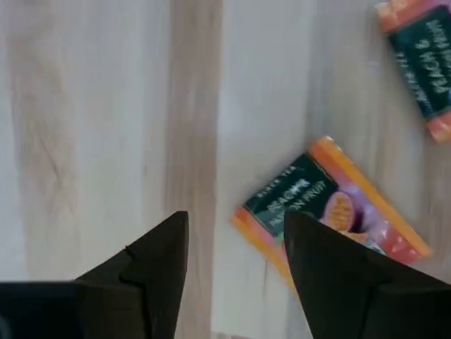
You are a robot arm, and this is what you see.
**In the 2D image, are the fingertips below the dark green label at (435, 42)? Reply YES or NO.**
YES

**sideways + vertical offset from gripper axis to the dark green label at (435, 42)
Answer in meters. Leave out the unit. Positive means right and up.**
+0.086, +0.063

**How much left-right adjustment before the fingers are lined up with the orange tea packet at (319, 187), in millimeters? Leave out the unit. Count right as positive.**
+44

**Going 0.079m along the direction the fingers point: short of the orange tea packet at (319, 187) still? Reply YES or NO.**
NO

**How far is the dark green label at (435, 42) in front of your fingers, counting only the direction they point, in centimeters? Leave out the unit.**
4.3

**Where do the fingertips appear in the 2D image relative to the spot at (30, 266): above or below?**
above

